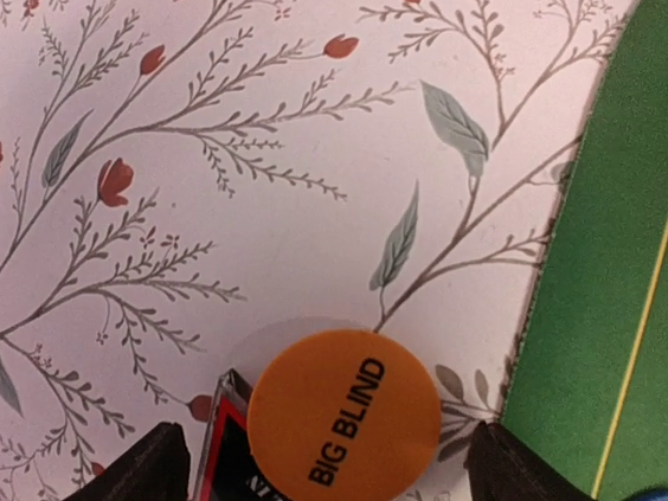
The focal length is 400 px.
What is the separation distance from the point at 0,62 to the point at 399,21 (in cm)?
17.1

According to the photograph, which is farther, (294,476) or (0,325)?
(0,325)

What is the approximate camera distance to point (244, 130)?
0.352 ft

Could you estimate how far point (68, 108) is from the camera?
11.6 centimetres

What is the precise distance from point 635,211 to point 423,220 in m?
0.06

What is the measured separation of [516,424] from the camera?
9.5cm

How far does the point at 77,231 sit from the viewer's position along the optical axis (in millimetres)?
114

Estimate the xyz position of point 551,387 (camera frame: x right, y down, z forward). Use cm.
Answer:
(5.8, 3.7, 9.4)

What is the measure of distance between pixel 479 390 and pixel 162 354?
89 mm

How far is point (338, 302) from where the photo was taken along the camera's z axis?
0.10 meters

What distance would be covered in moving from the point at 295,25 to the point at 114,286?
96 millimetres

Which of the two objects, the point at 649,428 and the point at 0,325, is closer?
the point at 649,428

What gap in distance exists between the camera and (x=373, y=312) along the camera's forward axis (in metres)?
0.10

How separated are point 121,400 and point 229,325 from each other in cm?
4.8

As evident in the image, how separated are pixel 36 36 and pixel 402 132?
0.513ft

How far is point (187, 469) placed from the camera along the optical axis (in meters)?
0.10

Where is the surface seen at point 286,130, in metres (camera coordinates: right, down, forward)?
(-0.013, -0.032, 0.106)

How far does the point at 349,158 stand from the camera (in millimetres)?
103

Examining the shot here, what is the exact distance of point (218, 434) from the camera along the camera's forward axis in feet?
0.33

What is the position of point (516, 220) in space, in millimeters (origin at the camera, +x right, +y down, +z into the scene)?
(47, -7, 97)
